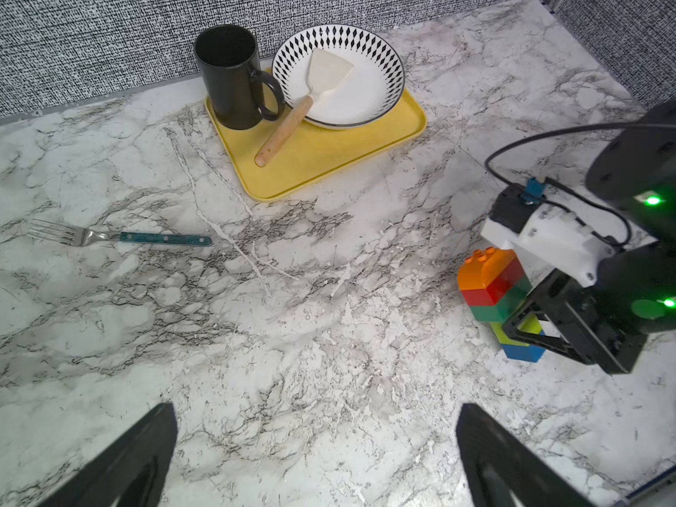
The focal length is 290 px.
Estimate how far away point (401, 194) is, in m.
0.411
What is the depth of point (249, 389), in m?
0.318
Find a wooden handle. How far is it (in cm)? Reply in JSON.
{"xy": [330, 72], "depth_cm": 47.1}
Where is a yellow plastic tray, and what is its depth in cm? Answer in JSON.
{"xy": [335, 162], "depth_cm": 42.4}
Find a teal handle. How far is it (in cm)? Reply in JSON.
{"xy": [156, 238], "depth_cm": 36.6}
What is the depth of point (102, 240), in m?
0.371
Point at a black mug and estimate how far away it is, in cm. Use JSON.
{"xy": [230, 78], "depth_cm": 36.6}
